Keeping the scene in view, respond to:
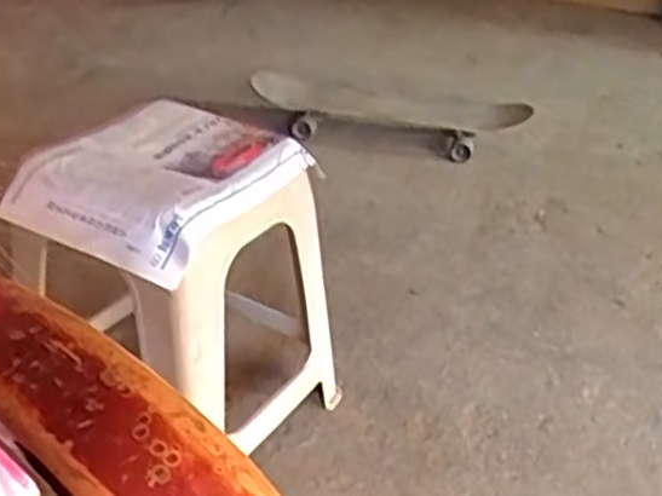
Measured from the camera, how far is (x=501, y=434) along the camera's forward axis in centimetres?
126.0

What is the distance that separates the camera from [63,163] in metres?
0.983

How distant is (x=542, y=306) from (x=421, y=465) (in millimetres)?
554

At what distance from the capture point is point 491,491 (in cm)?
113.8

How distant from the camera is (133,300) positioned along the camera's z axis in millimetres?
968

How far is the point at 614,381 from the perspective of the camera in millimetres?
1340

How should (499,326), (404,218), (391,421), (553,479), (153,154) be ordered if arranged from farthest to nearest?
(404,218)
(499,326)
(391,421)
(553,479)
(153,154)

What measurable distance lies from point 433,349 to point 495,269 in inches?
13.88

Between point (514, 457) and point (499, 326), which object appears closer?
point (514, 457)

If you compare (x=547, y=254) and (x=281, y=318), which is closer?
(x=281, y=318)

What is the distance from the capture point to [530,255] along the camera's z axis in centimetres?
171.6

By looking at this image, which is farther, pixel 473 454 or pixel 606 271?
pixel 606 271

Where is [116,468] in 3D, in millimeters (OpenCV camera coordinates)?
(-117, 121, 446)

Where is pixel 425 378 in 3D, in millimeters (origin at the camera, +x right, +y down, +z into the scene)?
(163, 225, 1389)

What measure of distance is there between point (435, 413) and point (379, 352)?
0.174 meters

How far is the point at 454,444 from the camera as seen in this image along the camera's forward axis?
48.31 inches

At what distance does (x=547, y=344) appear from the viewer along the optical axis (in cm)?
142.8

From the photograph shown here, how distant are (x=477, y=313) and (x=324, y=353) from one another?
370 millimetres

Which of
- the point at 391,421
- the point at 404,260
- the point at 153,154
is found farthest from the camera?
the point at 404,260

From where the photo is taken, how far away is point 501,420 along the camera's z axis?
1.293 meters

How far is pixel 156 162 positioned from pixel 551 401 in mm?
747

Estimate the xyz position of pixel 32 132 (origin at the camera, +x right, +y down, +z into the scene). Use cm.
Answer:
(-89.2, -34.5, 243.5)

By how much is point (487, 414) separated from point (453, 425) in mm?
61
